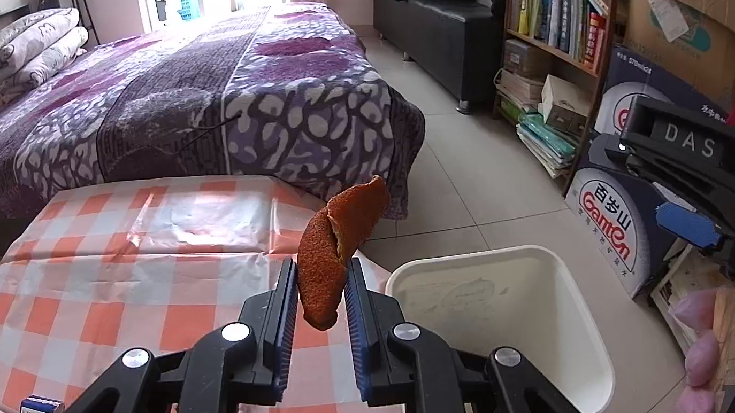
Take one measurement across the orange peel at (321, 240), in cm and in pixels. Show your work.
Actual size ~ 2.0 cm
Edge pixels: (302, 232), (353, 255)
Size in pixels = sqrt((353 - 302)**2 + (255 - 232)**2) = 56 px
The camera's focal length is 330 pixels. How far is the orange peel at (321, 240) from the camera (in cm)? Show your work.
Depth = focal length * actual size / size in pixels = 330 * 2.0 / 56 = 11.8 cm
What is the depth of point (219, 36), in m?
0.987
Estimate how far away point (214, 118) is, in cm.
50.5
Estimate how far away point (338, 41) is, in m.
0.745
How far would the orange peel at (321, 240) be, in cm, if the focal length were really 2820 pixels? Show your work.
Depth = focal length * actual size / size in pixels = 2820 * 2.0 / 56 = 100.7 cm
